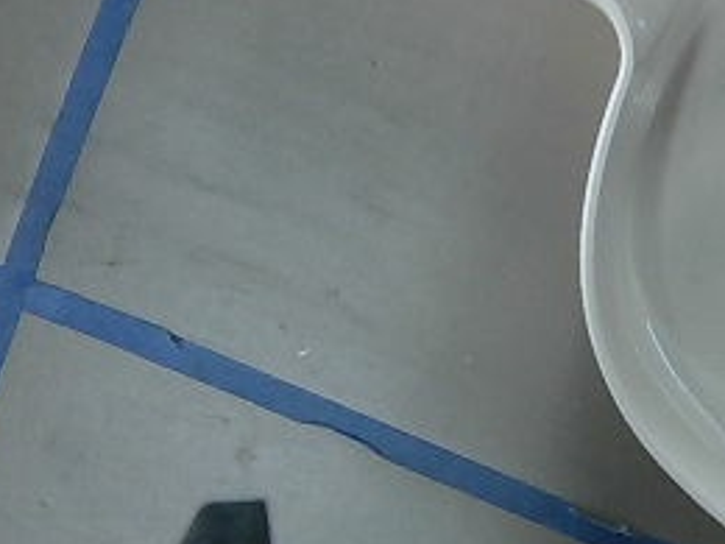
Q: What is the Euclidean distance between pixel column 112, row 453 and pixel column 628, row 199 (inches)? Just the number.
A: 6.7
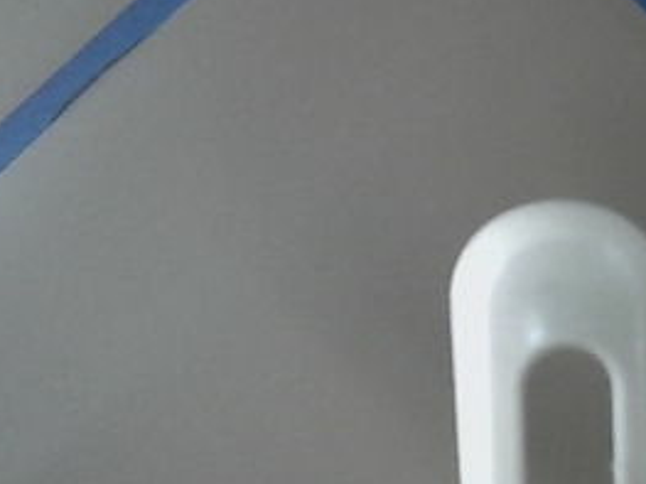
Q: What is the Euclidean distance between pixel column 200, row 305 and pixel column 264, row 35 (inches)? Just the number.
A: 2.6
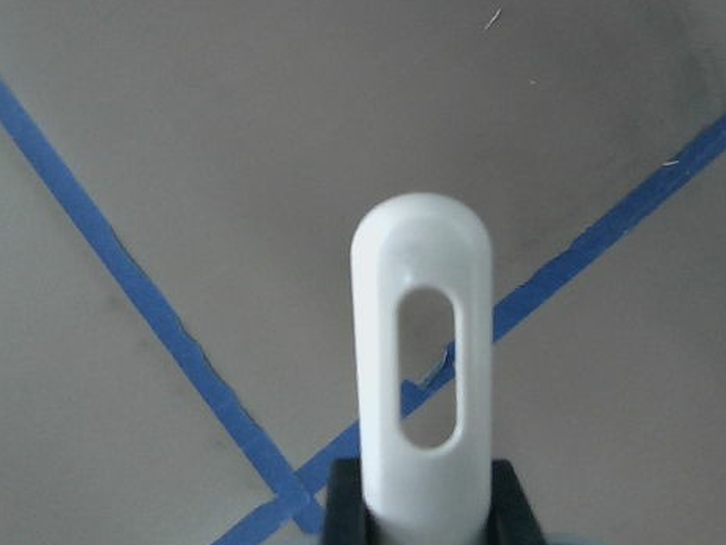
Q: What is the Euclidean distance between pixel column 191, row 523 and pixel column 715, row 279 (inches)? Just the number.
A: 7.8
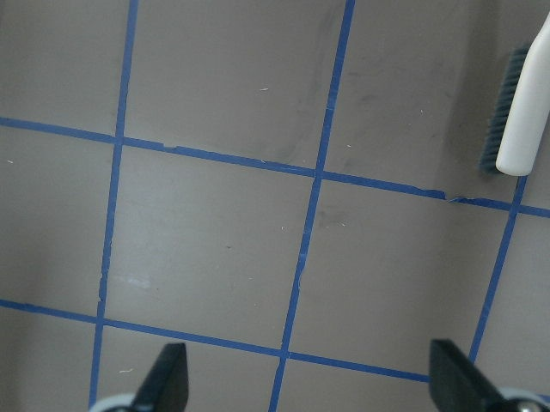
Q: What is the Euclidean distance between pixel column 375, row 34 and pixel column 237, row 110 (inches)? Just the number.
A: 7.0
